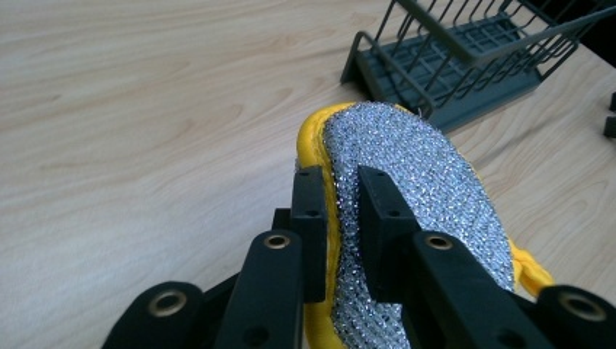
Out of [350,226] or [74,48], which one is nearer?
[350,226]

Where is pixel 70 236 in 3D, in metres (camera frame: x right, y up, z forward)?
(-0.141, -0.036, 0.185)

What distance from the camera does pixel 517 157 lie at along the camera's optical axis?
30.5cm

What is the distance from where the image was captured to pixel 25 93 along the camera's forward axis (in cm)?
22.7

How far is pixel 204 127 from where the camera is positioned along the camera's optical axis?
246 millimetres

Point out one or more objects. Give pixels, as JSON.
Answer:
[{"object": "wire basket", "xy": [464, 58]}]

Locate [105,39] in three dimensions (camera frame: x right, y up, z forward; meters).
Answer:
(-0.175, 0.116, 0.269)

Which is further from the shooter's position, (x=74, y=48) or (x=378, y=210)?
(x=74, y=48)

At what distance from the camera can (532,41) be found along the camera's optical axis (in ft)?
0.74

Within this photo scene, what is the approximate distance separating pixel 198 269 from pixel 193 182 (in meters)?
0.06

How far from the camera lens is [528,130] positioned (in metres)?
0.33

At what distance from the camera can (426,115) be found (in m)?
0.25

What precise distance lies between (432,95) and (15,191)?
30.8 centimetres

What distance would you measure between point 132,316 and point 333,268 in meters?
0.05

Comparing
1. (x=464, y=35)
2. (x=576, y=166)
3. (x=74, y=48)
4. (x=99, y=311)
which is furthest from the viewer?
(x=464, y=35)

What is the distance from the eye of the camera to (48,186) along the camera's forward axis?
197mm

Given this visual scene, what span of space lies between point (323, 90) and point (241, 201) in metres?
0.14

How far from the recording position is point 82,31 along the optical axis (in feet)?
0.88
